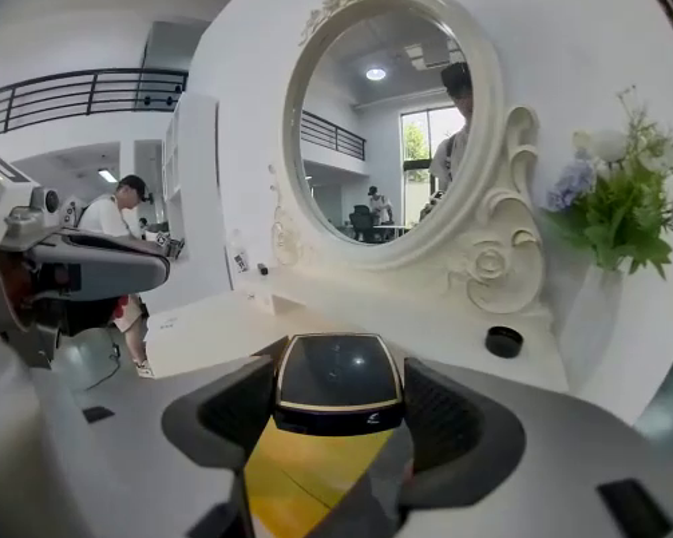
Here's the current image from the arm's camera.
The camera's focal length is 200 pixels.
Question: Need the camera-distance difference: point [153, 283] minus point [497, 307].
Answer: -13.1 cm

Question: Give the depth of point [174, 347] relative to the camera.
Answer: 36.5 cm

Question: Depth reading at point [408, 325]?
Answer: 29.6 cm

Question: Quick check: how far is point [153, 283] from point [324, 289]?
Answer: 34.7 cm

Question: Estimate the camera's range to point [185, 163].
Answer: 100.0 cm

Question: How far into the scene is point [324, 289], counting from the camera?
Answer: 45.4 cm

